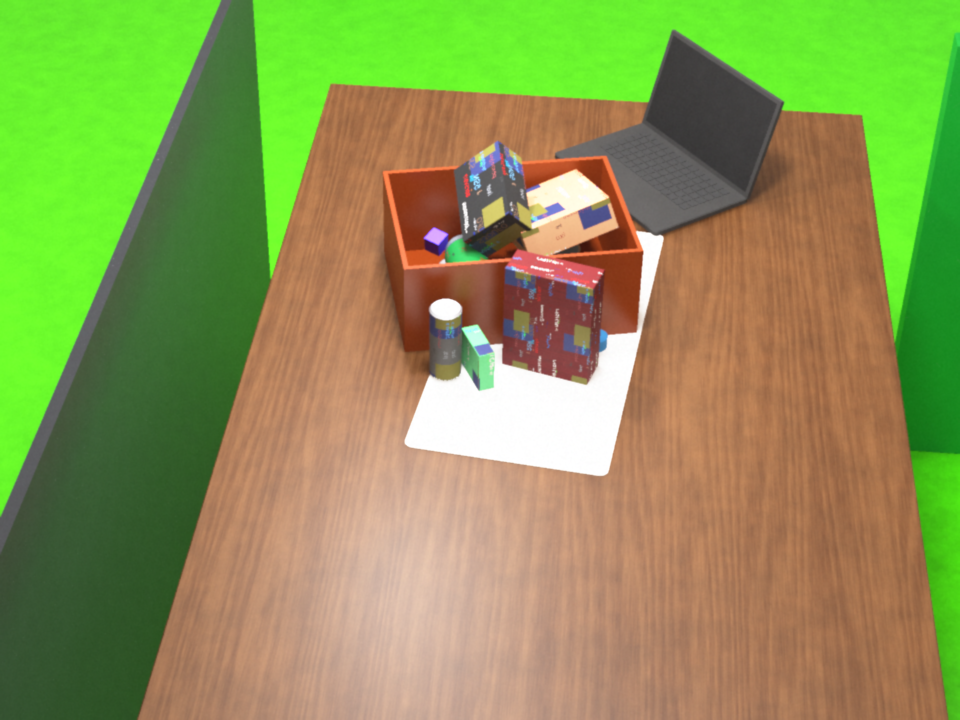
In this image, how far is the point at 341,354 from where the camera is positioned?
10.310 feet

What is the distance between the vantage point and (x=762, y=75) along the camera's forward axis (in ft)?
18.53

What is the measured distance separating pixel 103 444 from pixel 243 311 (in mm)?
1087

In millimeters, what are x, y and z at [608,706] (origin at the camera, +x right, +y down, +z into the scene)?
(174, 470, 2539)

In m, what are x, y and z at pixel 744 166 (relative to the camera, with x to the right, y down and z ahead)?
(0.497, -0.363, 3.513)

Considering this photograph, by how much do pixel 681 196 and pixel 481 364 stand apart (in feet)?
2.26

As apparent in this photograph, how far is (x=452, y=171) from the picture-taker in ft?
10.79

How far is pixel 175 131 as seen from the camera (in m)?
3.18

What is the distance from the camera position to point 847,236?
11.310 ft

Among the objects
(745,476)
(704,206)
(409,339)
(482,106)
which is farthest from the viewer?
(482,106)

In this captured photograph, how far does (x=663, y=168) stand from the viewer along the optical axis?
11.794 feet

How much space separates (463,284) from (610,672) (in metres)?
0.77

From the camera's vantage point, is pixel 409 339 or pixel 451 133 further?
pixel 451 133

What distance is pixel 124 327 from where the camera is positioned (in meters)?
2.92

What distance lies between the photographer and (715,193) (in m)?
3.53

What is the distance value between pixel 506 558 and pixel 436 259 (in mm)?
769

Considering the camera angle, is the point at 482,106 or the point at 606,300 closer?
the point at 606,300
